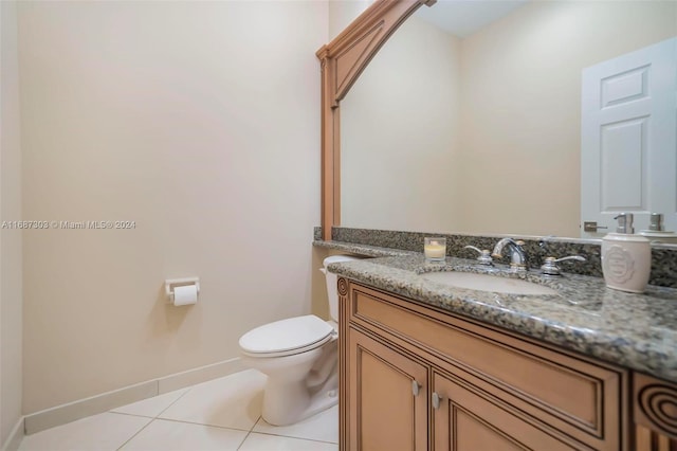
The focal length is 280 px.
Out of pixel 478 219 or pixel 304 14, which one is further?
pixel 304 14

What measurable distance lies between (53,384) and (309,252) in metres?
1.49

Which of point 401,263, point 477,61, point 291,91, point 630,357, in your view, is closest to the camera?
point 630,357

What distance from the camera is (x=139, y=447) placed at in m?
1.23

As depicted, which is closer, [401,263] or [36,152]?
[401,263]

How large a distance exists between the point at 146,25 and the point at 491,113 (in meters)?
1.94

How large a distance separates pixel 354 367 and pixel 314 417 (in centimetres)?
70

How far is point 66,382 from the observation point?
4.49 ft

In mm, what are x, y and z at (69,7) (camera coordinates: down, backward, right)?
(-1050, -1335, -1300)

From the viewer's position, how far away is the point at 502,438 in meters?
0.57

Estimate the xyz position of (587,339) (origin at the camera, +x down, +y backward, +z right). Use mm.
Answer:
(175, -426, 384)

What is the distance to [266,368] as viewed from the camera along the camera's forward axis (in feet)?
4.14

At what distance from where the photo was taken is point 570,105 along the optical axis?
1.20 m

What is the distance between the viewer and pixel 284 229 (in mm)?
1960

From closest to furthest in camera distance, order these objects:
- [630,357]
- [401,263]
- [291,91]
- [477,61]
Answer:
[630,357] < [401,263] < [477,61] < [291,91]

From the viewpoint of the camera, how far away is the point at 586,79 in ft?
3.75

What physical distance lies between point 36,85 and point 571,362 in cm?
216

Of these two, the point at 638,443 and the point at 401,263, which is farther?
the point at 401,263

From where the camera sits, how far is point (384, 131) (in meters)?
2.04

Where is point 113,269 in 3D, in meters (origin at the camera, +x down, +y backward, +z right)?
(0.23, -1.46, -1.19)

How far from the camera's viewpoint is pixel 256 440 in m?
1.27

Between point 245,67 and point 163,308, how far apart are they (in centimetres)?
158

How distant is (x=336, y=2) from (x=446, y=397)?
249cm
